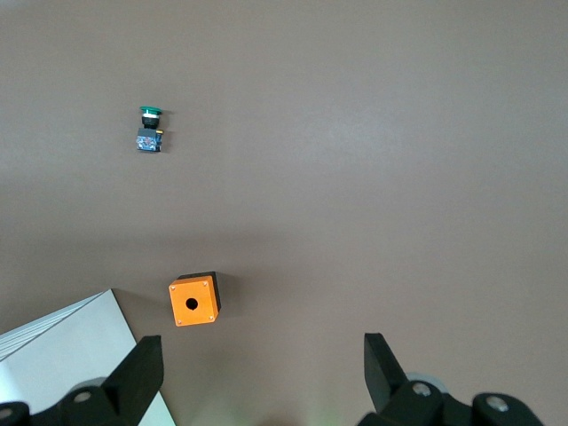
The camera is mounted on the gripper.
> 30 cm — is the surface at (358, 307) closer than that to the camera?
nope
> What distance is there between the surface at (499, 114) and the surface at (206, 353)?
72.3 cm
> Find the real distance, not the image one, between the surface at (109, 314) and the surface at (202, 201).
26.8 cm
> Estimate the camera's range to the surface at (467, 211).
64.4 cm
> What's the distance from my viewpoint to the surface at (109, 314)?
62.8 cm
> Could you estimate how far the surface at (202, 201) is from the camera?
65.3 cm
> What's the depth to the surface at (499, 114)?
62.1 cm
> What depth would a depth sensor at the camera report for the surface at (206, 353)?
69.1 cm
